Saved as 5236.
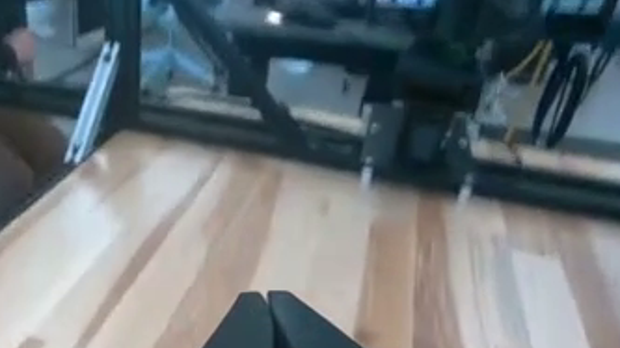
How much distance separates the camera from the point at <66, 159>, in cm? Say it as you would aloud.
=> sixty-four centimetres
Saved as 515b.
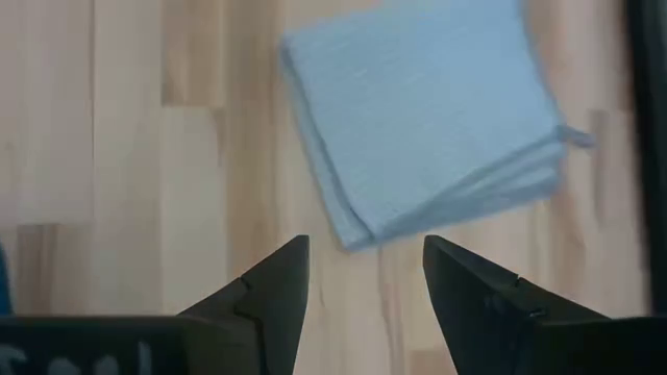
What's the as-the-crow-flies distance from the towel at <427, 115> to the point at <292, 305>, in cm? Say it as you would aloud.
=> twenty-three centimetres
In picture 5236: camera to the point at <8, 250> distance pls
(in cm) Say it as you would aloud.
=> forty-eight centimetres
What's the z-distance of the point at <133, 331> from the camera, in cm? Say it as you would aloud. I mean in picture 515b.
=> three centimetres
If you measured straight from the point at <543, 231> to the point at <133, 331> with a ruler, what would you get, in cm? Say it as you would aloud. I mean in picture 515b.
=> thirty-two centimetres
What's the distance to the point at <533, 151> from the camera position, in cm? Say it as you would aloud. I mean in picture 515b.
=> twenty-nine centimetres
